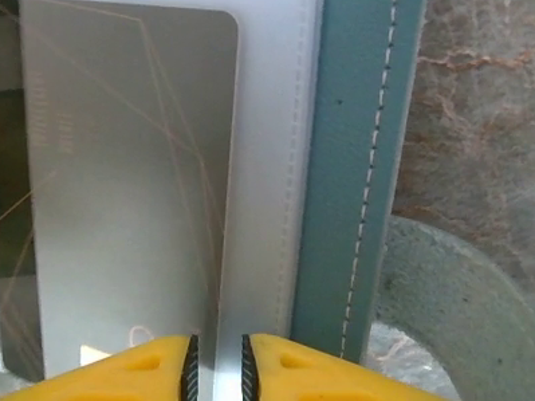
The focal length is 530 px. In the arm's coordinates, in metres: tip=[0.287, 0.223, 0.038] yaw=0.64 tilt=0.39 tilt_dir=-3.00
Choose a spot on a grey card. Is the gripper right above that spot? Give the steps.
Grey card: pixel (128, 81)
Spot straight below the gripper: (225, 349)
Gap right in the picture ≈ -0.016 m
Gap up in the picture ≈ 0.048 m
Picture right, in the arm's axes = (cos(yaw), sin(yaw)) = (cos(0.64), sin(0.64)) = (0.802, 0.597)
Picture up, in the arm's axes = (-sin(yaw), cos(yaw)) = (-0.597, 0.802)
Move = gap right · picture right + gap up · picture up = -0.016 · (0.802, 0.597) + 0.048 · (-0.597, 0.802) = (-0.041, 0.029) m
Goal = tip + move = (0.287, 0.223) + (-0.041, 0.029) = (0.246, 0.252) m
Distance to move = √((-0.041)² + 0.029²) = 0.050 m
Lined up (within 0.02 m)? 0.050 ≥ 0.02, so no
